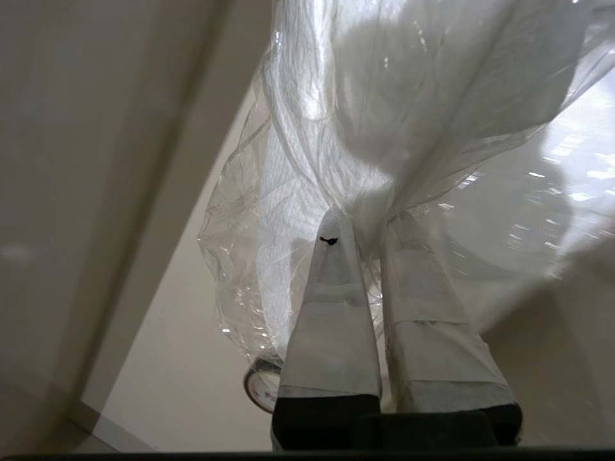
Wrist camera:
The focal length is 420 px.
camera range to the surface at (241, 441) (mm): 486
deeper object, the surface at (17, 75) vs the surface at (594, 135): surface at (594, 135)
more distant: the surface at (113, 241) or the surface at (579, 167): surface at (113, 241)
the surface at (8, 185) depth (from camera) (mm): 191
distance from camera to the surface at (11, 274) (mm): 235
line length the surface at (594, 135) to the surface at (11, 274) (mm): 334
